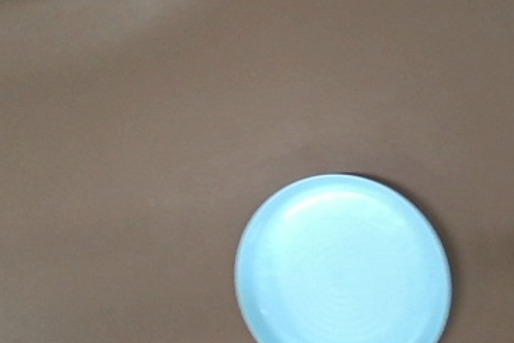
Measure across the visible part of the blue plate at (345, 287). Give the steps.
Actual size ≈ 18.4 cm
Edges: (235, 282), (450, 282)
Size in the image = 450 - 235 = 215 px
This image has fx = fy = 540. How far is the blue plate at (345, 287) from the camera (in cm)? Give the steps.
Depth = focal length · actual size / size in the image = 540 · 18.4 / 215 = 46.2 cm
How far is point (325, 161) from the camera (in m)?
0.465
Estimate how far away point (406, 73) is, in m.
0.434
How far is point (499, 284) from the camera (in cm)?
43.1
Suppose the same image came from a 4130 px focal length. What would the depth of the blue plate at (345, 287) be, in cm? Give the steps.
Depth = focal length · actual size / size in the image = 4130 · 18.4 / 215 = 353.5 cm
